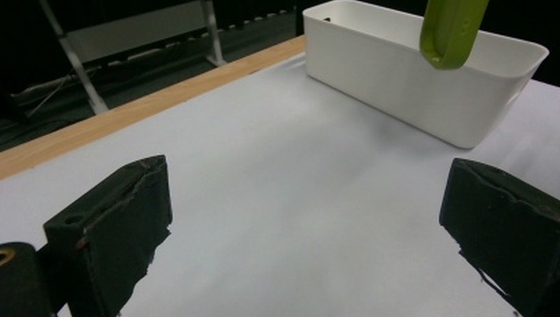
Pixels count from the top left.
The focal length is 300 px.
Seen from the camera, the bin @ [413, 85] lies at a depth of 33.0 cm.
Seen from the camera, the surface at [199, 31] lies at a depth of 211.8 cm.
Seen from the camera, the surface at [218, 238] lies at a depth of 26.1 cm.
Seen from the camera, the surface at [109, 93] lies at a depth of 171.3 cm.
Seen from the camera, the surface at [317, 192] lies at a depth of 29.6 cm.
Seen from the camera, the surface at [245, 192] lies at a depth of 29.9 cm.
